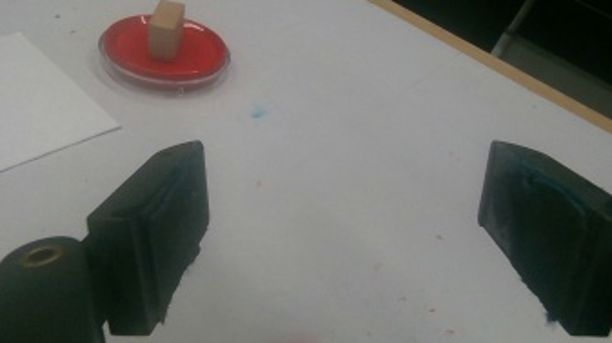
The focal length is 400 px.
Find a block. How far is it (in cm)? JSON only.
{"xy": [166, 29], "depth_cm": 22.6}
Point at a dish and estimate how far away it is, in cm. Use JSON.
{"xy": [204, 58], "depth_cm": 25.4}
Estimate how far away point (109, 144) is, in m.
0.20
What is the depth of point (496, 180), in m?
0.09
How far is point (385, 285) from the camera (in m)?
0.18
